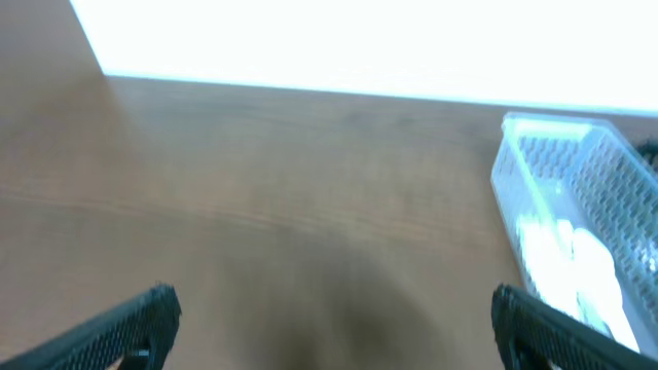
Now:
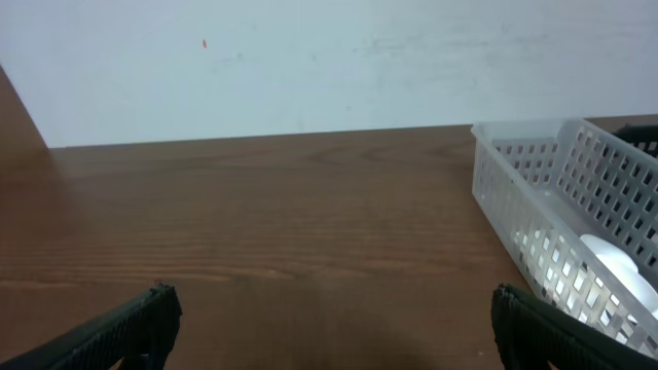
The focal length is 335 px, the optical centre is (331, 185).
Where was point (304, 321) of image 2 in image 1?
[332, 271]
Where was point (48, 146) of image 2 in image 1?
[105, 73]
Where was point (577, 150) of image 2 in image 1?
[595, 158]
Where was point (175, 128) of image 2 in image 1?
[220, 70]
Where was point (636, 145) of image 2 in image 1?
[652, 162]
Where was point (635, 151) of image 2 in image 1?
[643, 173]
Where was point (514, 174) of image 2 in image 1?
[529, 179]
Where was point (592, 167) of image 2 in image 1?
[604, 176]
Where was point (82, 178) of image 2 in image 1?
[138, 111]
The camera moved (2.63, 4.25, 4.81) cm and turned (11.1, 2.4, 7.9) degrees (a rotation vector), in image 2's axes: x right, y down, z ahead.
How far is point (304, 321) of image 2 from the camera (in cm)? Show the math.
Match in image 1: (332, 271)
Lens distortion: small
Without the rotation = (332, 271) rotated by (-11.1, -2.4, -7.9) degrees = (335, 345)
Parallax in x = 335 − 304 = 31 px
Pixels from centre = 335 − 331 = 4 px
Depth = (focal length × move right − pixels from centre × move ahead) / parallax = (335 × 2.63 − 4 × 4.81) / 31 = (881.05 − 19.24) / 31 = 861.81 / 31 = 27.8 cm
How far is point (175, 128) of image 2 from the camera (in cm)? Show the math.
Match in image 1: (220, 70)
Lens distortion: small
Without the rotation = (220, 70) rotated by (-11.1, -2.4, -7.9) degrees = (199, 154)
Parallax in y = 154 − 128 = 26 px
Pixels from centre = 154 − 185 = -31 px
Depth = (focal length × move down − pixels from centre × move ahead) / parallax = (335 × 4.25 − (-31) × 4.81) / 26 = (1423.75 − (-149.11)) / 26 = 1572.86 / 26 = 60.5 cm
